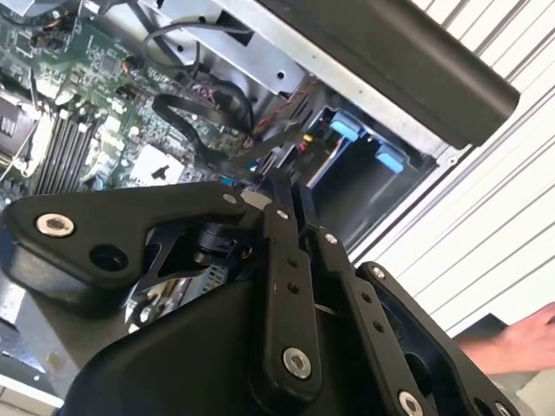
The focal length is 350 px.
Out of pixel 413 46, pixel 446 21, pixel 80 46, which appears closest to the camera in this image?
pixel 413 46

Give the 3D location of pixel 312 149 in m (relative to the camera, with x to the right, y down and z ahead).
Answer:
(0.021, -0.034, 0.205)

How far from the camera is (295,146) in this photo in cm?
20.9

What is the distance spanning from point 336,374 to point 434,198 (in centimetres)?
33.7

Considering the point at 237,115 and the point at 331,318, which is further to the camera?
the point at 237,115

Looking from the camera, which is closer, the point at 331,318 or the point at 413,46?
the point at 331,318

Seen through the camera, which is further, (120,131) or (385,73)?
(120,131)

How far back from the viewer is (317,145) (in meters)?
0.20

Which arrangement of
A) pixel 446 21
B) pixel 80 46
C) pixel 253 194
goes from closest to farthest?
pixel 253 194 → pixel 446 21 → pixel 80 46

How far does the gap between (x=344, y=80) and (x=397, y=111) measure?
0.100 ft

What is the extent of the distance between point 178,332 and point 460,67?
167 mm

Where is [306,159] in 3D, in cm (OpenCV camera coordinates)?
(1.7, -2.9, 20.9)

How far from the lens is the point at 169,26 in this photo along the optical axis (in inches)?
8.84

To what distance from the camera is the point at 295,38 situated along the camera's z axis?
0.16 m

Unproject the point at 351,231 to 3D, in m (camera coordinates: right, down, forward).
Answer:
(0.051, 0.017, 0.244)

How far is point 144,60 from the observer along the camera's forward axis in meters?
0.32

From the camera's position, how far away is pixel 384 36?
155mm

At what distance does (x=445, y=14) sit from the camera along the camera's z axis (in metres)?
0.28

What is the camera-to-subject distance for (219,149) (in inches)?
13.96

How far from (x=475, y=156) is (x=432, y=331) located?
11.86 inches

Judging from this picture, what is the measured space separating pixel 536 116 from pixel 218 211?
13.51 inches

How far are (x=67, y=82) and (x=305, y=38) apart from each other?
285 millimetres

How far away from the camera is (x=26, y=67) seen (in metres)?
0.33
